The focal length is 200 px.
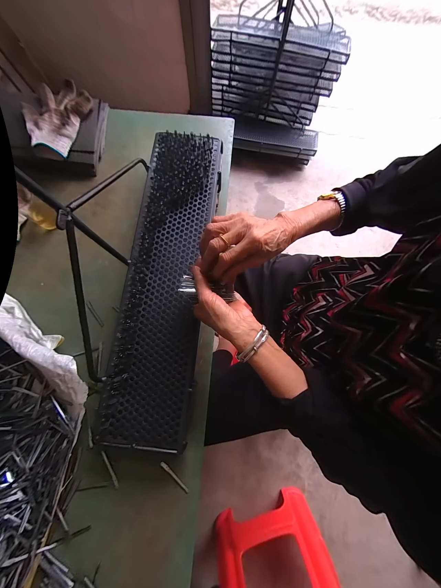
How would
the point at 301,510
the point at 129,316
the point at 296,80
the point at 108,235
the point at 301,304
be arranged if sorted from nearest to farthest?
the point at 129,316 → the point at 301,304 → the point at 108,235 → the point at 301,510 → the point at 296,80

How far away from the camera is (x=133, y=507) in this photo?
0.354 meters

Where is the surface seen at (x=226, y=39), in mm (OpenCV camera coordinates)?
(27, -1150, 902)

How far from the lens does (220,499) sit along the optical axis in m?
0.848

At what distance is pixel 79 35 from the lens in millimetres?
998

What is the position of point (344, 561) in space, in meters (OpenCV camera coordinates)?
(0.511, 1.104, 0.825)

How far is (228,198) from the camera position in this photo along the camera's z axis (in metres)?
1.137

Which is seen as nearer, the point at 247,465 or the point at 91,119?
the point at 91,119

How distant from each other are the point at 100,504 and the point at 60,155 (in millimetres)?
714

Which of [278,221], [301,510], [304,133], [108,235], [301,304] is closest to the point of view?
[278,221]

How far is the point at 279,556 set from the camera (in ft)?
2.730

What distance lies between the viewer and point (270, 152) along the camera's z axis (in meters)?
1.130

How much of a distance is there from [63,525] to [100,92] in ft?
6.465

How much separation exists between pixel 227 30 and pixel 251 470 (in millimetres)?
1947

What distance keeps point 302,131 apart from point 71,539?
5.671ft

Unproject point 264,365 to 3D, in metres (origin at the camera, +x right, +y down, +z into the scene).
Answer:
(0.058, 0.096, 0.268)

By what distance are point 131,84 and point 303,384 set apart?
1785mm

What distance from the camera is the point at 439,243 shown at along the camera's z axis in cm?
19.8

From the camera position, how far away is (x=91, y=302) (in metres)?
0.429

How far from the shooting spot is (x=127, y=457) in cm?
37.1

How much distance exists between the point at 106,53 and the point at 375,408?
6.009 ft

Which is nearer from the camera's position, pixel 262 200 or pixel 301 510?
pixel 301 510

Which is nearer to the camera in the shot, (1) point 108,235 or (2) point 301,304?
(2) point 301,304
